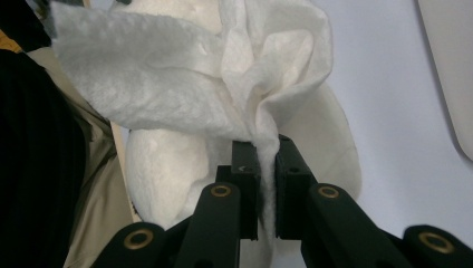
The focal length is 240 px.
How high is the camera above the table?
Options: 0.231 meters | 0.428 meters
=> 0.231 meters
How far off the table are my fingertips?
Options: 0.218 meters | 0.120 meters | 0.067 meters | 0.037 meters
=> 0.120 meters
